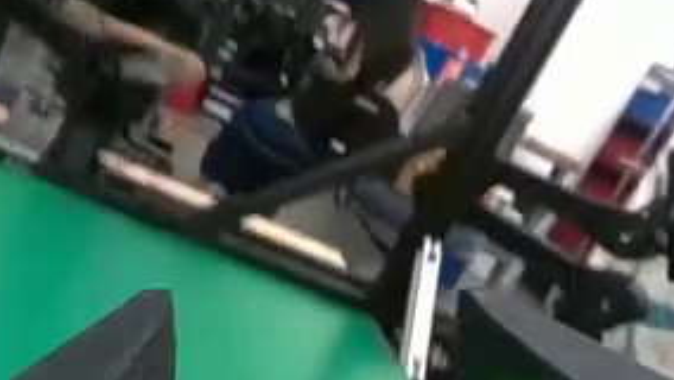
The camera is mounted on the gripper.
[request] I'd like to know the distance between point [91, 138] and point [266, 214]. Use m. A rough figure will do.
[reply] 0.20
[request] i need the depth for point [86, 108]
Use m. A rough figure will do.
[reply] 0.72
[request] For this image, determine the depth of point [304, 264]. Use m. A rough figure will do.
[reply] 0.87
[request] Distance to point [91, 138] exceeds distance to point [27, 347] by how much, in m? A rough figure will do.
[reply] 0.27
